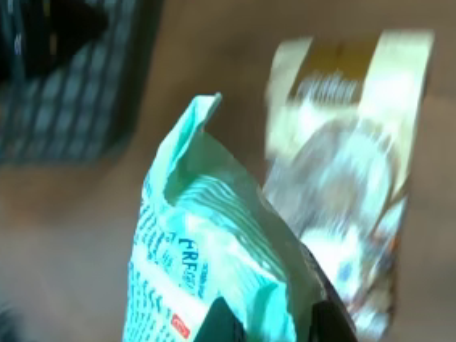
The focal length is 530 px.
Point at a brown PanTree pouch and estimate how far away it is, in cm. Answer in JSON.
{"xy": [347, 84], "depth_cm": 42.1}
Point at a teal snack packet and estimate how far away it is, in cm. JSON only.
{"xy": [218, 249], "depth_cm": 9.1}
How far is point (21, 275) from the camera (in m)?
0.774
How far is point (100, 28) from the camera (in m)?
0.325
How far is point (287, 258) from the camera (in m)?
0.089
